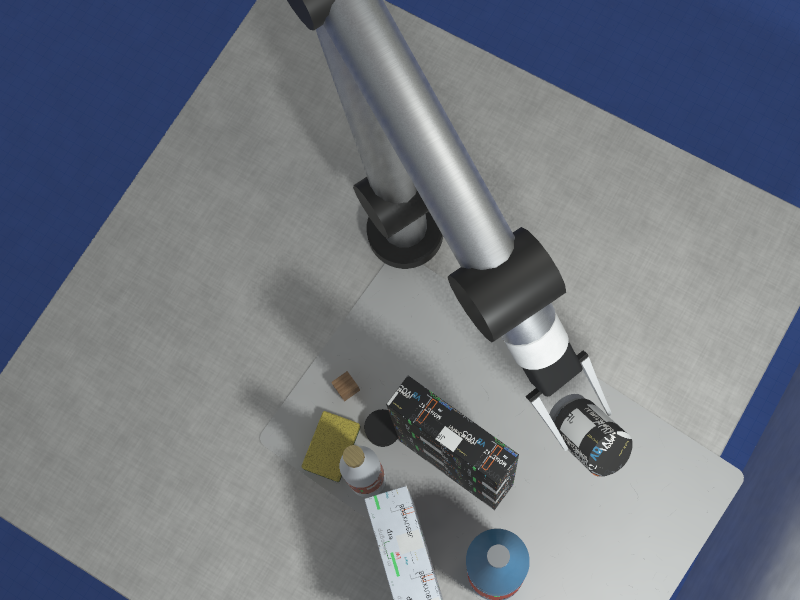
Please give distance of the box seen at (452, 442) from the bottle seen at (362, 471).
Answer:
around 0.6 feet
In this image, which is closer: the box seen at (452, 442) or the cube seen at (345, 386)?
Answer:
the box
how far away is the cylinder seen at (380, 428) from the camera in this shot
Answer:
around 6.5 feet
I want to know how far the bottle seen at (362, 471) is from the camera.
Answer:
around 5.9 feet
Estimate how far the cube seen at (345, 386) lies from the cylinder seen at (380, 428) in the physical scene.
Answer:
around 0.3 feet
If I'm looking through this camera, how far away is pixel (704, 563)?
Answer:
around 7.9 feet
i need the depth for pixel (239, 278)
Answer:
around 6.8 feet
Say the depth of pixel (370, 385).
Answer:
around 6.6 feet
